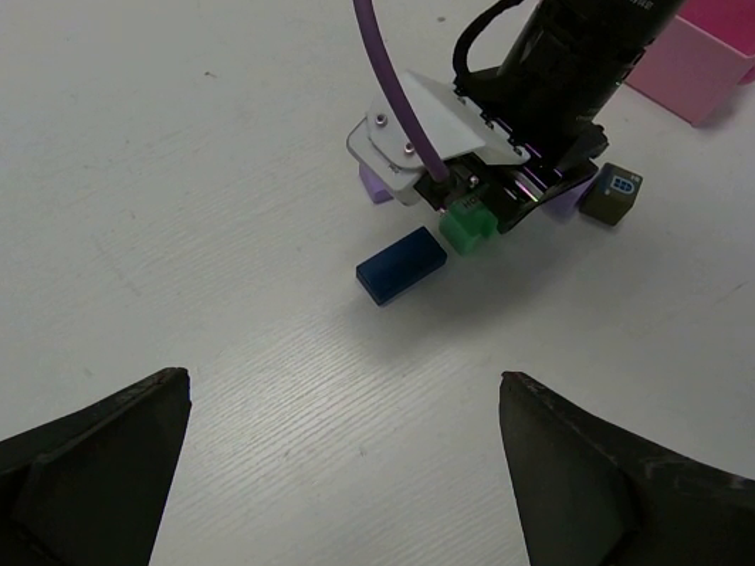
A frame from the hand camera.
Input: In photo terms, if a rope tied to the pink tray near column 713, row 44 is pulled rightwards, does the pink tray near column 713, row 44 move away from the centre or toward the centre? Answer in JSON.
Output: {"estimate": "away from the centre"}
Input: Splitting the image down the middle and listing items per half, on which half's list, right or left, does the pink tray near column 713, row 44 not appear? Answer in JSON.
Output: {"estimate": "left"}
